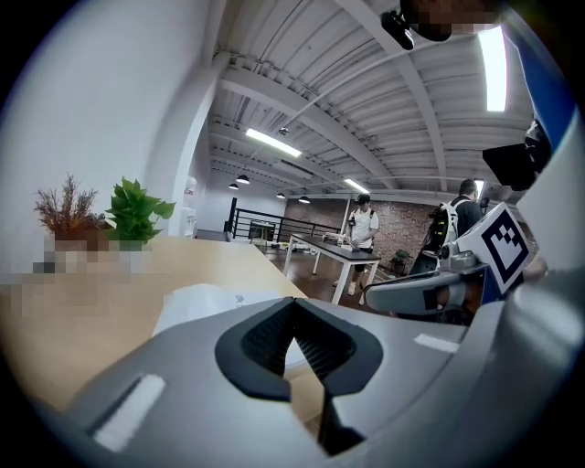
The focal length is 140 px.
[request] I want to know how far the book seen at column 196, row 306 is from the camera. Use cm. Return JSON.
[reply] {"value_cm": 28.8}
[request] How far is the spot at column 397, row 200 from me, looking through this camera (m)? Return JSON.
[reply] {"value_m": 3.868}
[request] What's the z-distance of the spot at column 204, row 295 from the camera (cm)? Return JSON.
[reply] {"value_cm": 33.2}
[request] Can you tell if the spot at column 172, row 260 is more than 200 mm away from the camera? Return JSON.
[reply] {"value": true}
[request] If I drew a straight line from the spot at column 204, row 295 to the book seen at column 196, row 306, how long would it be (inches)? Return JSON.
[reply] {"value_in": 1.8}
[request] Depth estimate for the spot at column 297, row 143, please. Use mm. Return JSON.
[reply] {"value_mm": 3282}
